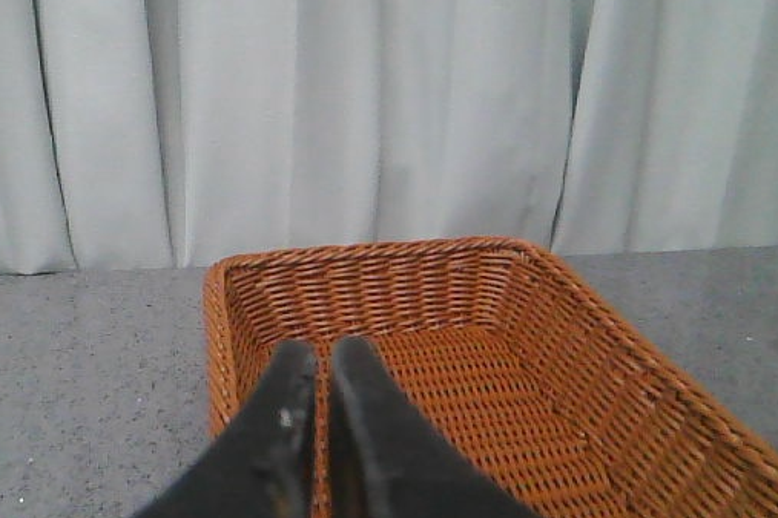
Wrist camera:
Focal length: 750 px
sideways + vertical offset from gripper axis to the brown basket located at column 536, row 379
Right 14.2 cm, then down 19.5 cm.

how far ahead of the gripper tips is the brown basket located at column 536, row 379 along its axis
31.6 cm.

